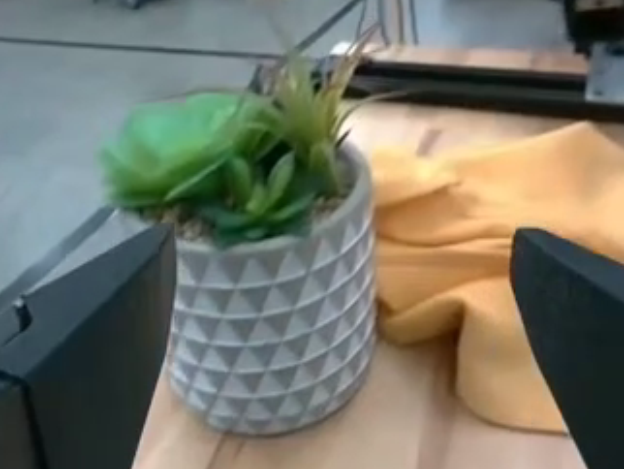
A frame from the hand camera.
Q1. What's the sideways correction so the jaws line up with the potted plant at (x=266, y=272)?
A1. 2.0 centimeters to the left

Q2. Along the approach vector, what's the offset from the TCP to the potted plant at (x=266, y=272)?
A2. 14.5 centimeters

